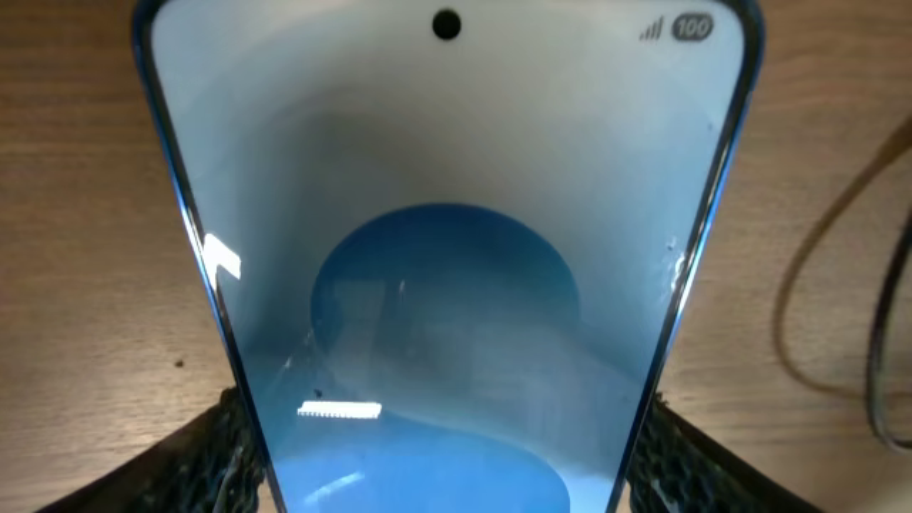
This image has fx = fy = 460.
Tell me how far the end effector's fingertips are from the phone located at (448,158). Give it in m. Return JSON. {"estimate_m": 0.057}
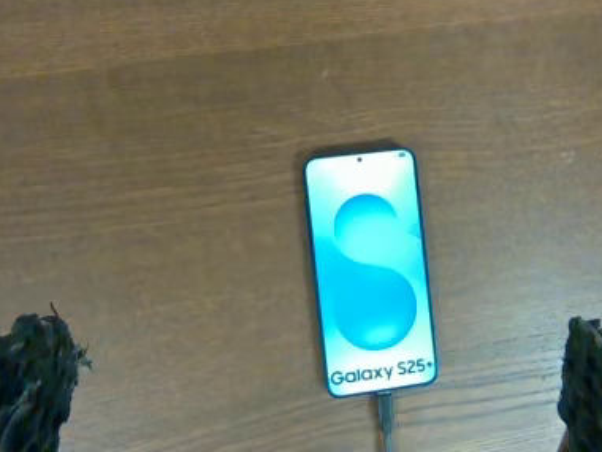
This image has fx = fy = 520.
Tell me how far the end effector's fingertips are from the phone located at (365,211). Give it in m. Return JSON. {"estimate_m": 0.245}
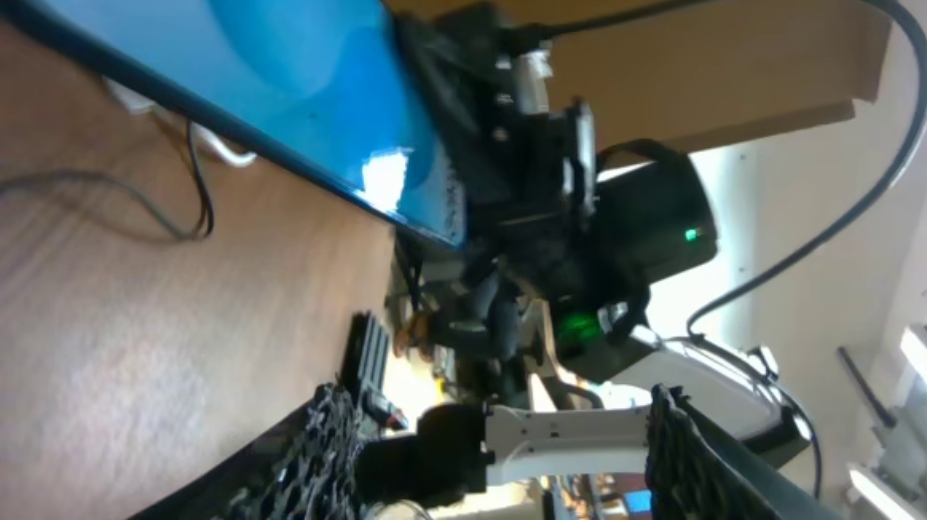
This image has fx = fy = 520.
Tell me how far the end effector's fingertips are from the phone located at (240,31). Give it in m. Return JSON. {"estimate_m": 0.106}
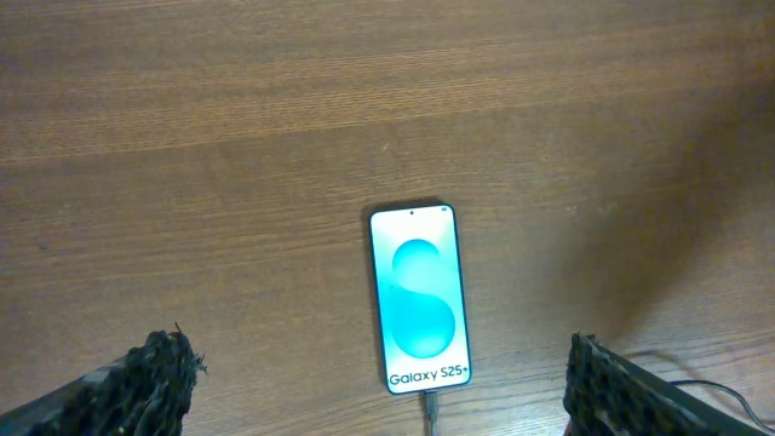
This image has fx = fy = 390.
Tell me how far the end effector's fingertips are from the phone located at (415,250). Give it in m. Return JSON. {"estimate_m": 0.245}
